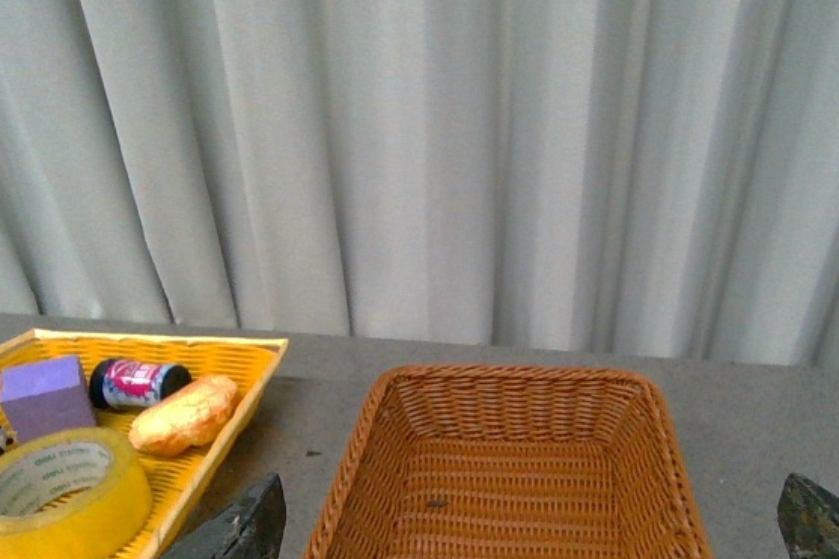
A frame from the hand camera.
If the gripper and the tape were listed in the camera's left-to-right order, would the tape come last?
No
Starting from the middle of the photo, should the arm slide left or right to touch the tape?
Left
